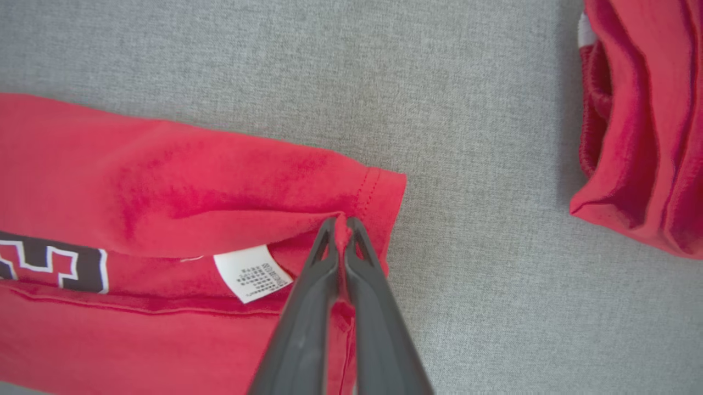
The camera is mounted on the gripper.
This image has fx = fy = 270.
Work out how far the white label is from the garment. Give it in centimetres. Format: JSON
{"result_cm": 5.8}
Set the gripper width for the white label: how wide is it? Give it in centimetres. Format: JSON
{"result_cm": 2.6}
